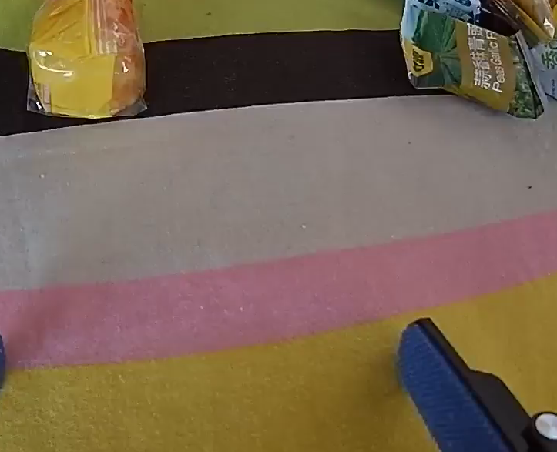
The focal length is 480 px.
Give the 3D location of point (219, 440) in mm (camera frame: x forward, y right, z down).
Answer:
(102, -12, 50)

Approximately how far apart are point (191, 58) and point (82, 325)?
4.37 inches

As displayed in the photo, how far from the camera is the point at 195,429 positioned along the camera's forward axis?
0.338ft

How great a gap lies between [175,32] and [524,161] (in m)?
0.150

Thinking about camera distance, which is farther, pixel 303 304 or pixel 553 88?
pixel 553 88

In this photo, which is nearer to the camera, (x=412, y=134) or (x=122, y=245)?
(x=122, y=245)

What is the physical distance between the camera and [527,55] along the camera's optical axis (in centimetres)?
17.8

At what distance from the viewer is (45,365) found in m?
0.105

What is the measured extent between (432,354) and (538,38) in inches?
6.35

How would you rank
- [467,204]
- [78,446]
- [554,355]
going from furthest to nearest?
[467,204]
[554,355]
[78,446]

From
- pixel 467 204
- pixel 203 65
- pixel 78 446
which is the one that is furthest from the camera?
pixel 203 65

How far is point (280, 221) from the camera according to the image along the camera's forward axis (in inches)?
5.43

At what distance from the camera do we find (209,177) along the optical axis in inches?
5.63

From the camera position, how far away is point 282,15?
0.198m

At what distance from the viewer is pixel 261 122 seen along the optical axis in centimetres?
15.9

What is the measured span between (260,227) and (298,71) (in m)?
0.073

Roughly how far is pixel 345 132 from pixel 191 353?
9.2cm

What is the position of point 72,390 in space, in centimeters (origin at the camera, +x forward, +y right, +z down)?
(10.3, -4.8, 4.1)

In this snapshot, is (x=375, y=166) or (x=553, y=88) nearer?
(x=375, y=166)

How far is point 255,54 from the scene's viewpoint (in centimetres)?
18.0

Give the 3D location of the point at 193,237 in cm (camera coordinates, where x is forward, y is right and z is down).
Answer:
(13.1, -2.4, 0.3)

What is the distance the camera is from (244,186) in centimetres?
14.3

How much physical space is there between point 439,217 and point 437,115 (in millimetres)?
49
